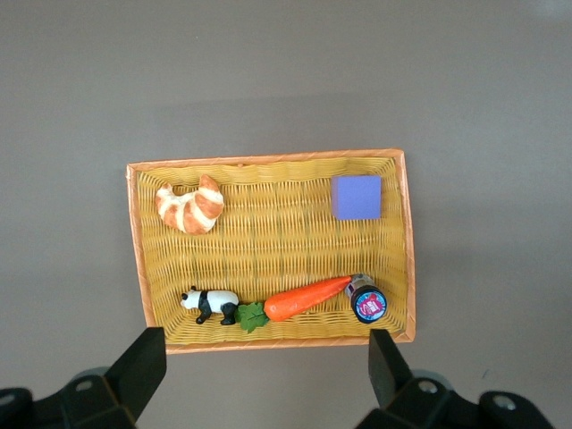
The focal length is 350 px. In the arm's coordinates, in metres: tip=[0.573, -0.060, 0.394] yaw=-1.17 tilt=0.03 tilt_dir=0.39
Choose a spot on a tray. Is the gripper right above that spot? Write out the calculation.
Tray: pixel (277, 240)
Where the gripper would land: (282, 243)
Offset right in the image ~ -0.008 m
Offset up in the image ~ 0.004 m
Image right, in the arm's axes = (cos(yaw), sin(yaw)) = (cos(-1.17), sin(-1.17)) = (0.390, -0.921)
Image up, in the arm's axes = (-sin(yaw), cos(yaw)) = (0.921, 0.390)
Move = offset right * image right + offset up * image up = -0.008 * (0.390, -0.921) + 0.004 * (0.921, 0.390) = (0.001, 0.009) m
Goal = tip + move = (0.573, -0.060) + (0.001, 0.009) = (0.574, -0.051) m
Length of the move = sqrt(0.001**2 + 0.009**2) = 0.009 m
Lined up (within 0.02 m)? 0.009 < 0.02, so yes
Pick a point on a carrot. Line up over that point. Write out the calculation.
Carrot: pixel (287, 304)
Where the gripper would land: (282, 243)
Offset right in the image ~ 0.006 m
Offset up in the image ~ -0.091 m
Image right, in the arm's axes = (cos(yaw), sin(yaw)) = (cos(-1.17), sin(-1.17)) = (0.390, -0.921)
Image up, in the arm's axes = (-sin(yaw), cos(yaw)) = (0.921, 0.390)
Move = offset right * image right + offset up * image up = 0.006 * (0.390, -0.921) + (-0.091) * (0.921, 0.390) = (-0.081, -0.041) m
Goal = tip + move = (0.573, -0.060) + (-0.081, -0.041) = (0.492, -0.101) m
Length of the move = sqrt((-0.081)**2 + (-0.041)**2) = 0.091 m
Lined up to begin with (within 0.02 m)? 0.091 >= 0.02, so no
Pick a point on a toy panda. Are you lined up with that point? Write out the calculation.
Toy panda: pixel (209, 301)
Where the gripper would land: (282, 243)
Offset right in the image ~ -0.114 m
Offset up in the image ~ -0.085 m
Image right, in the arm's axes = (cos(yaw), sin(yaw)) = (cos(-1.17), sin(-1.17)) = (0.390, -0.921)
Image up, in the arm's axes = (-sin(yaw), cos(yaw)) = (0.921, 0.390)
Move = offset right * image right + offset up * image up = -0.114 * (0.390, -0.921) + (-0.085) * (0.921, 0.390) = (-0.123, 0.072) m
Goal = tip + move = (0.573, -0.060) + (-0.123, 0.072) = (0.450, 0.012) m
Length of the move = sqrt((-0.123)**2 + 0.072**2) = 0.143 m
Lined up (within 0.02 m)? 0.143 >= 0.02, so no
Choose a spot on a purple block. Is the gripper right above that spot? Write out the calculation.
Purple block: pixel (356, 194)
Where the gripper would land: (282, 243)
Offset right in the image ~ 0.106 m
Offset up in the image ~ 0.075 m
Image right, in the arm's axes = (cos(yaw), sin(yaw)) = (cos(-1.17), sin(-1.17)) = (0.390, -0.921)
Image up, in the arm's axes = (-sin(yaw), cos(yaw)) = (0.921, 0.390)
Move = offset right * image right + offset up * image up = 0.106 * (0.390, -0.921) + 0.075 * (0.921, 0.390) = (0.110, -0.068) m
Goal = tip + move = (0.573, -0.060) + (0.110, -0.068) = (0.683, -0.128) m
Length of the move = sqrt(0.110**2 + (-0.068)**2) = 0.129 m
Lined up (within 0.02 m)? 0.129 >= 0.02, so no
